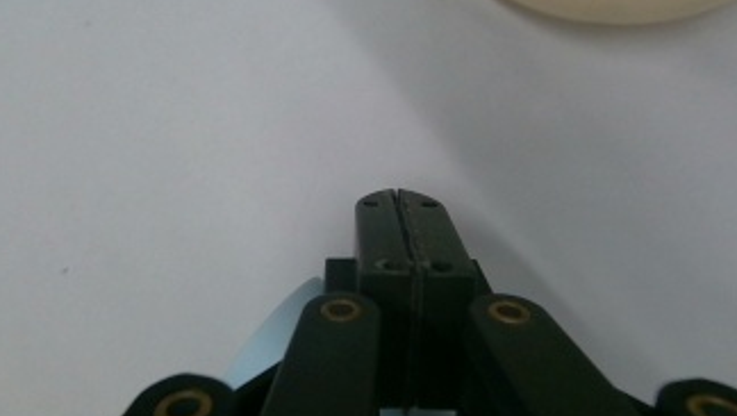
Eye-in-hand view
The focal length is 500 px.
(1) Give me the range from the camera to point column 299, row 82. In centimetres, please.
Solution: 13.3 centimetres.
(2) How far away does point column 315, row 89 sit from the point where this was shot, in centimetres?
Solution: Its depth is about 13.3 centimetres.
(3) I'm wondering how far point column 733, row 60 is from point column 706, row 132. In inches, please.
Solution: Roughly 0.9 inches in a straight line.
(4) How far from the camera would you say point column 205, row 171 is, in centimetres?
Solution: The camera is 12.9 centimetres from point column 205, row 171.
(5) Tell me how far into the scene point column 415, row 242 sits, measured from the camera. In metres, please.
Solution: 0.082 metres, roughly.
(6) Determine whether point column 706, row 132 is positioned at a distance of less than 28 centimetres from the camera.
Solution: Yep
